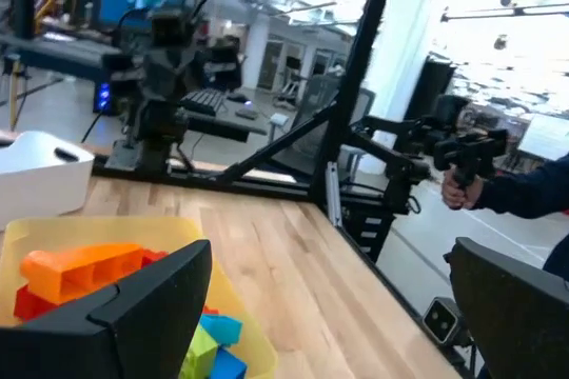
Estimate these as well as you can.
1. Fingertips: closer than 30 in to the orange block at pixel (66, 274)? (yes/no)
Yes
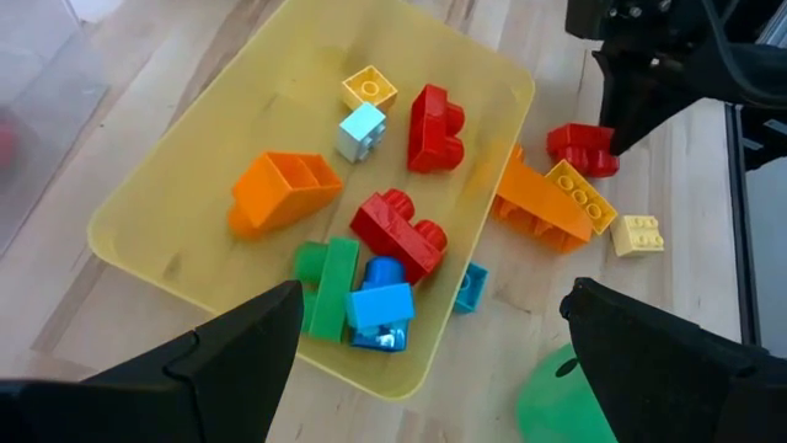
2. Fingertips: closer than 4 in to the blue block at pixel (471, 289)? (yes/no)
No
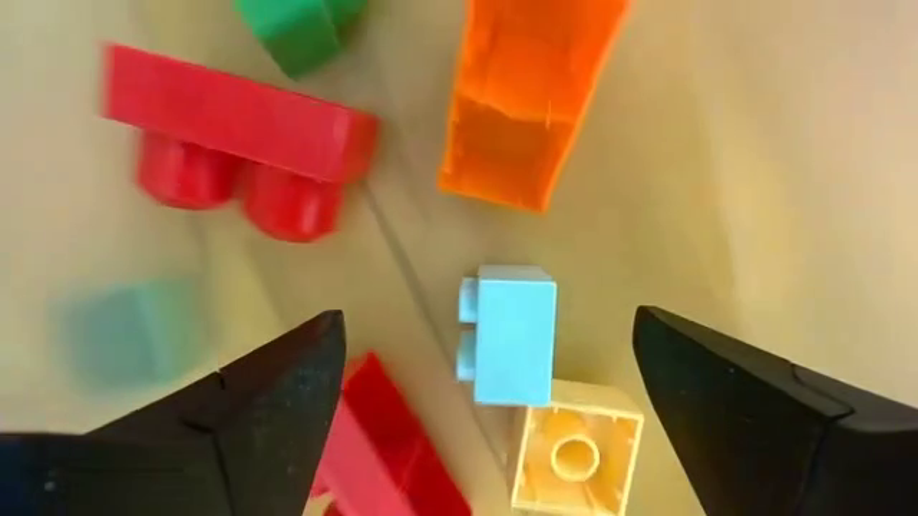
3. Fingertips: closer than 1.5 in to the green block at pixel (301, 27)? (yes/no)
No
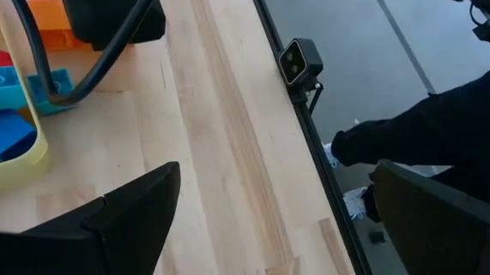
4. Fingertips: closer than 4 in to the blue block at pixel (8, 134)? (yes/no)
No
